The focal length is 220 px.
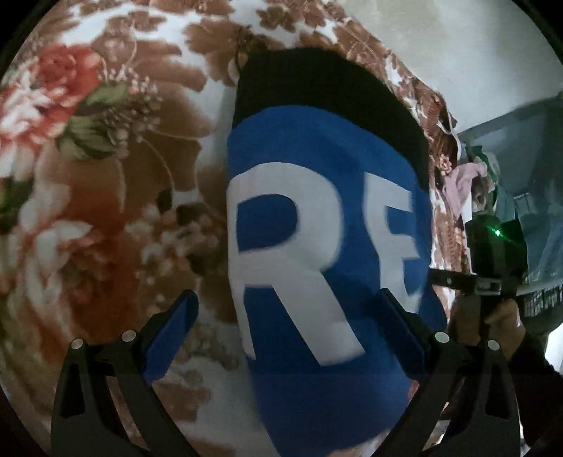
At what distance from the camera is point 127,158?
112 mm

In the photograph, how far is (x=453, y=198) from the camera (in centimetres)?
67.5

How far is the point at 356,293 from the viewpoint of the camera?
100 millimetres

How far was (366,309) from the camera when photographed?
9.9 cm

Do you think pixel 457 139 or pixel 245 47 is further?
pixel 457 139

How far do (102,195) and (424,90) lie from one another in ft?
3.102

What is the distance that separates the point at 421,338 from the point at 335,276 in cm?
5.0

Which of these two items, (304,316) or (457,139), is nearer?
(304,316)

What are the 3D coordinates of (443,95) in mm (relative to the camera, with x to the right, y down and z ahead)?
(679, -582, 597)

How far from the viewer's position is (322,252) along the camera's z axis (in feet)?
0.332

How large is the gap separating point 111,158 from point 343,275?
0.162m

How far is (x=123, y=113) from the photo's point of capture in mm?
111

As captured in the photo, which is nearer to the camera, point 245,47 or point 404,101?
point 245,47

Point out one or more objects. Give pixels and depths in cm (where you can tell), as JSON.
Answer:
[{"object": "pale wall", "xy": [475, 52]}, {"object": "floral blanket", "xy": [105, 175], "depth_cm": 10.0}]

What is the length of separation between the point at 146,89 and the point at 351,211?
18.7 centimetres

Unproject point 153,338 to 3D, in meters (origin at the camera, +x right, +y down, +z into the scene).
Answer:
(-0.049, 0.040, 0.062)

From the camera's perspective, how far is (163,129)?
0.131m

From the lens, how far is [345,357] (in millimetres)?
88
